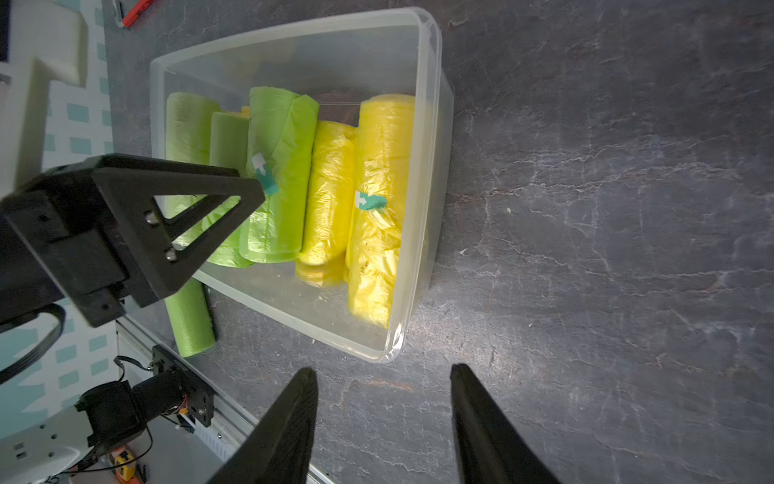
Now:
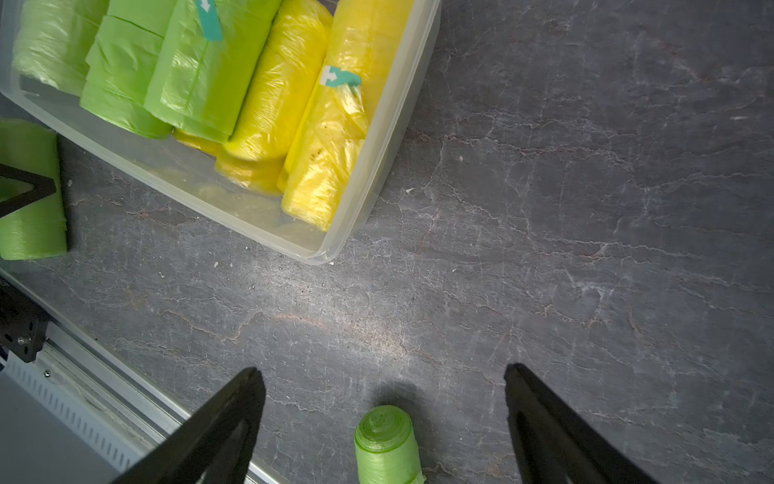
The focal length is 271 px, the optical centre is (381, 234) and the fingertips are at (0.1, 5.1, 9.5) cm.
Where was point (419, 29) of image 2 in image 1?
[426, 135]
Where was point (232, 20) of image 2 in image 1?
[282, 172]
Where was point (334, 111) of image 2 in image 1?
[370, 230]
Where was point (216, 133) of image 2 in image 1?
[289, 255]
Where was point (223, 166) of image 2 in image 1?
[300, 273]
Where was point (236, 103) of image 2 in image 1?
[299, 224]
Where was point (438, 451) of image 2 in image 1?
out of view
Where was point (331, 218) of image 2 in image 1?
[389, 318]
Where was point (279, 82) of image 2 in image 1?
[327, 197]
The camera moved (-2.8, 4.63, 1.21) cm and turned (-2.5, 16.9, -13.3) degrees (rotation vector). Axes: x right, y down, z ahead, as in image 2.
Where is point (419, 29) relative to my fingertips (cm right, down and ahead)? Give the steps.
Same point in image 1: (426, 135)
Lens distortion: small
With the camera's turn undone = (426, 135) rotated by (2.5, -16.9, 13.3) degrees = (369, 127)
Disparity in y = 127 − 29 = 98 px
Pixels from centre = 127 − 234 = -107 px
Depth = (focal length × move down − pixels from centre × move ahead) ÷ disparity = (271 × 4.63 − (-107) × 1.21) ÷ 98 = (1254.73 − (-129.47)) ÷ 98 = 1384.2 ÷ 98 = 14.1 cm
Right of the camera ≈ 2.0 cm
Down from the camera ≈ -9.9 cm
Offset = (right, down, depth) − fingertips = (2.0, -9.9, 14.1) − (0.1, 5.1, 9.5) = (1.9, -15.0, 4.6) cm
Between the fingers? no
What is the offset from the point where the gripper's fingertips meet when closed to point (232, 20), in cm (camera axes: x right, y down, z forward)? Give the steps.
Same point in image 1: (282, 172)
Lens distortion: small, but non-square pixels can throw off triangulation
Depth ≈ 16.9 cm
Right of the camera ≈ -9.3 cm
Down from the camera ≈ -12.4 cm
Offset = (right, down, depth) − fingertips = (-9.3, -12.4, 16.9) − (0.1, 5.1, 9.5) = (-9.4, -17.5, 7.4) cm
Between the fingers? no
